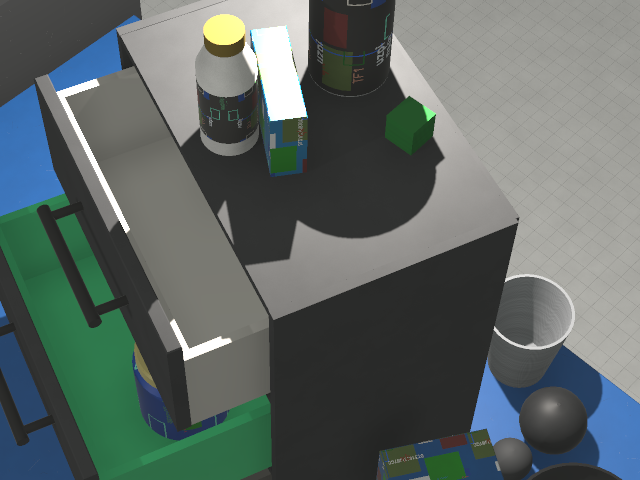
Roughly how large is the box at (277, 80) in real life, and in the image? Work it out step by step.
Actual size ≈ 11.2 cm
Endpoints: (271, 27), (290, 173)
Size in pixels = √((290 - 271)² + (173 - 27)²) = 147 px
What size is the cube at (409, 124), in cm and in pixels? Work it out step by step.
Actual size ≈ 3.6 cm
Endpoints: (396, 144), (423, 105)
Size in pixels = √((423 - 396)² + (144 - 105)²) = 47 px
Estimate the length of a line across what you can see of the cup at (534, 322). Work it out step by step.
Actual size ≈ 11.8 cm
Endpoints: (519, 387), (545, 278)
Size in pixels = √((545 - 519)² + (387 - 278)²) = 112 px
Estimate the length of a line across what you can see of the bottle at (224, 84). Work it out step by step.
Actual size ≈ 4.4 cm
Endpoints: (197, 87), (257, 82)
Size in pixels = √((257 - 197)² + (87 - 82)²) = 60 px
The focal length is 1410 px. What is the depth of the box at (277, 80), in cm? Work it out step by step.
Depth = focal length × actual size / size in pixels = 1410 × 11.2 / 147 = 107.4 cm
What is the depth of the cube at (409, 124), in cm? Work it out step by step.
Depth = focal length × actual size / size in pixels = 1410 × 3.6 / 47 = 108.0 cm
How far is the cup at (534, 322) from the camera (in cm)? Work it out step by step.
Depth = focal length × actual size / size in pixels = 1410 × 11.8 / 112 = 148.6 cm
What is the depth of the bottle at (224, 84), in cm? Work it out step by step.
Depth = focal length × actual size / size in pixels = 1410 × 4.4 / 60 = 103.4 cm
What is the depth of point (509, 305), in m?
1.435
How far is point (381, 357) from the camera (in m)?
1.133
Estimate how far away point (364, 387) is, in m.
1.162
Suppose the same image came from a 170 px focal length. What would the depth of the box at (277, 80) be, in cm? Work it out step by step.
Depth = focal length × actual size / size in pixels = 170 × 11.2 / 147 = 13.0 cm
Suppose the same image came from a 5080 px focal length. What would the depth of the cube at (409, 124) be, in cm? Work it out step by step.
Depth = focal length × actual size / size in pixels = 5080 × 3.6 / 47 = 389.1 cm
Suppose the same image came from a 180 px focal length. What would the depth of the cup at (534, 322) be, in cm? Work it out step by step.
Depth = focal length × actual size / size in pixels = 180 × 11.8 / 112 = 19.0 cm
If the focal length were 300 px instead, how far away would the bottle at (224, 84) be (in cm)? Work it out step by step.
Depth = focal length × actual size / size in pixels = 300 × 4.4 / 60 = 22.0 cm
